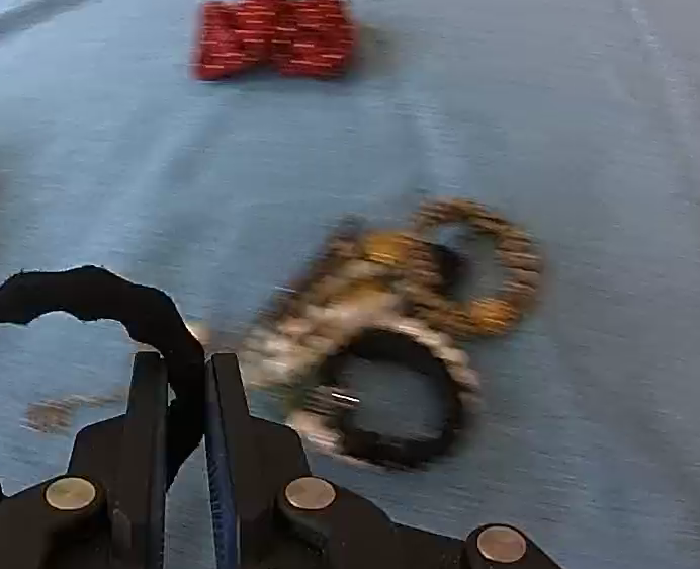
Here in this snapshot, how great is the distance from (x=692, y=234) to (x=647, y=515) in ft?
0.420

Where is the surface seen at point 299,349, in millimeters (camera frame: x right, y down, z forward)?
(-17, 23, 219)

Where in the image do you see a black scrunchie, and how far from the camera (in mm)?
(46, 383), 216 mm

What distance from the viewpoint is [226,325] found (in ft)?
0.762

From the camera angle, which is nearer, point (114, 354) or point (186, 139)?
point (114, 354)

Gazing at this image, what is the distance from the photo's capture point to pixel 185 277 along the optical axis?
0.246 metres

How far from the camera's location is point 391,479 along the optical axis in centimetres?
19.4

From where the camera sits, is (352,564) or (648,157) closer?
(352,564)

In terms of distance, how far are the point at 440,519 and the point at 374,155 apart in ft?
0.550

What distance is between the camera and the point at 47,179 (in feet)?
0.939

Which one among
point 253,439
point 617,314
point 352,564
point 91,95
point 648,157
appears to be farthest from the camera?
point 91,95

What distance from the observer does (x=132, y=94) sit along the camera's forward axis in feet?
1.067

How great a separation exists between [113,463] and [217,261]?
0.576 feet

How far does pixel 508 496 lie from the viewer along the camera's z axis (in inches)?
7.44

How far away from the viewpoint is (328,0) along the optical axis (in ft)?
1.054

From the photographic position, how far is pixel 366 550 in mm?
74

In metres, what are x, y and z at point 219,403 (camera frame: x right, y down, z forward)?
(-0.022, 0.021, 0.103)

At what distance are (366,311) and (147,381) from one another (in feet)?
0.423
